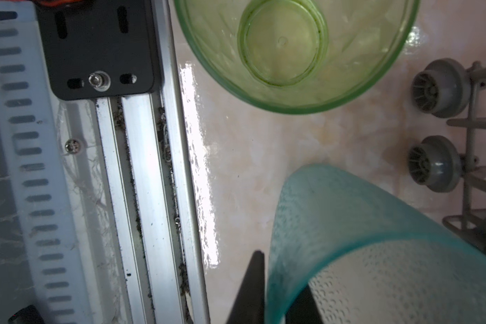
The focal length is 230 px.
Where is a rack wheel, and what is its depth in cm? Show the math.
Location: (437, 87)
Edge pixels: (441, 59), (441, 117)
Span in the image = 117 - 59 = 58 px
Physical span ≈ 3.5 cm
Depth = focal length * physical span / span in the image = 230 * 3.5 / 58 = 13.9 cm
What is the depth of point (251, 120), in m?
0.17
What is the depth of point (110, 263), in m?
0.18
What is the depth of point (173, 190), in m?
0.18
